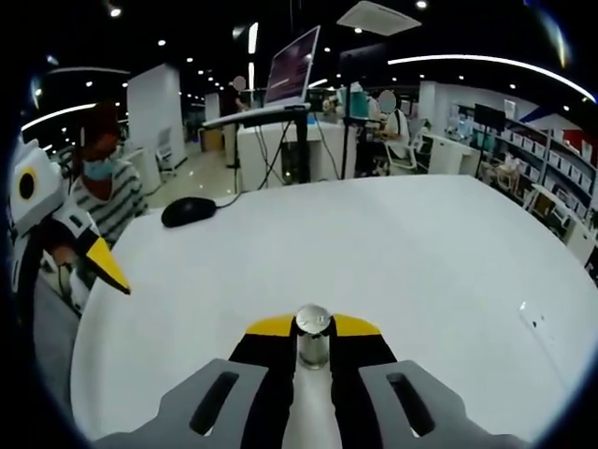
* **nearer of the stand near [302, 145] and the black mouse near [187, 211]:** the black mouse
* **distance to point [206, 174] minus distance to point [258, 271]:** 2.800 m
* **point [312, 335] distance to camera:** 0.101 m
* **point [474, 167] distance from viewpoint:** 2.498 m
* **deeper of point [191, 144] and point [232, 130]:** point [191, 144]
